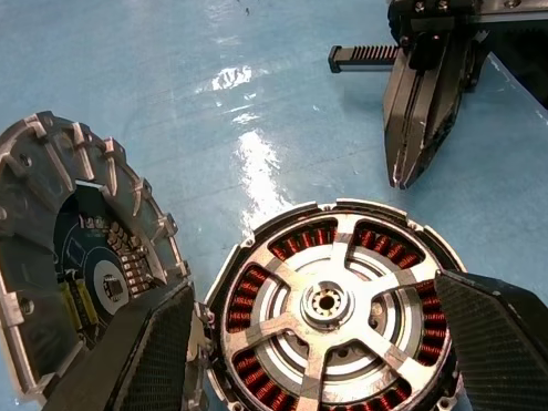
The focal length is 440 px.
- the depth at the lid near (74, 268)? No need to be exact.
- 0.12 meters
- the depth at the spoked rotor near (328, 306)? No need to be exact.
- 0.16 meters
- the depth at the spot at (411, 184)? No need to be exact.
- 0.20 meters
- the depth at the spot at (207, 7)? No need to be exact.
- 0.34 meters
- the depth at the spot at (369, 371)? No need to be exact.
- 0.14 meters
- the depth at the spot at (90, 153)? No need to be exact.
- 0.13 meters
